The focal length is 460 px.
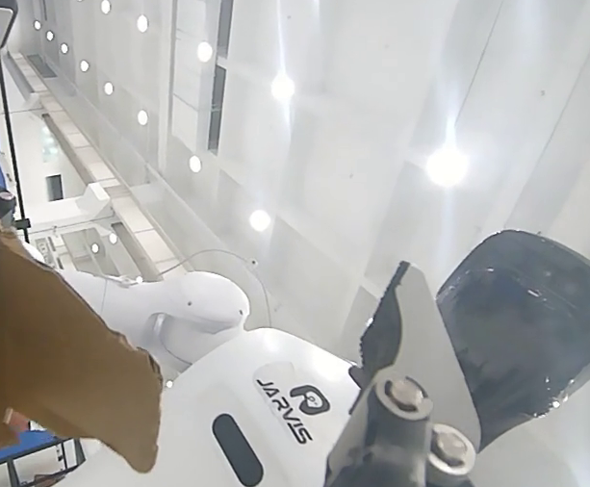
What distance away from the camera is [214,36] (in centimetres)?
562.9

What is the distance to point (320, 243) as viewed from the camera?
5394 mm

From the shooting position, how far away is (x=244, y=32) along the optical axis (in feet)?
17.591

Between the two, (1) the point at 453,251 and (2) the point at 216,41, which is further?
(2) the point at 216,41

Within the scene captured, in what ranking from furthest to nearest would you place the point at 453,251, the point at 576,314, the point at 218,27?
1. the point at 218,27
2. the point at 453,251
3. the point at 576,314

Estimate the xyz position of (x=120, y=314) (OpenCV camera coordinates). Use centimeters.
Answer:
(-22.7, 9.6, 58.4)

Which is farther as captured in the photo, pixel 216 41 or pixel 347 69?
pixel 216 41

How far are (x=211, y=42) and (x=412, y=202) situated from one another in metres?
3.071

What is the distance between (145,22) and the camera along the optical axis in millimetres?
6209

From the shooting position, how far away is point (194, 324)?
603 millimetres

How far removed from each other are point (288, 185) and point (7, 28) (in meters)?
5.333

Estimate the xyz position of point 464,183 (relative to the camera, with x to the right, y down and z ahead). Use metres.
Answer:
(1.429, -0.523, 4.544)

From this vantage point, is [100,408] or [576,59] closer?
[100,408]

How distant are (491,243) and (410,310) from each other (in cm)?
50.2

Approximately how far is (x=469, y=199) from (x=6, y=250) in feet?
15.514

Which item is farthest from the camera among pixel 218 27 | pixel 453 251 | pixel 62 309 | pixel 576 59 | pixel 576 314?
pixel 218 27

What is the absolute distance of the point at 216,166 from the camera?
6167 millimetres

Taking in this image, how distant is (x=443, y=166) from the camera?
4604 millimetres

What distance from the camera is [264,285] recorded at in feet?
19.704

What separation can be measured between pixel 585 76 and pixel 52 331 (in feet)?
14.753

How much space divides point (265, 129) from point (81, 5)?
14.035 feet

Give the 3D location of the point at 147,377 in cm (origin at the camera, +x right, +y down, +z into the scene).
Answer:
(-3.4, 3.3, 10.7)

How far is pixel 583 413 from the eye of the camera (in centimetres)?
412.1
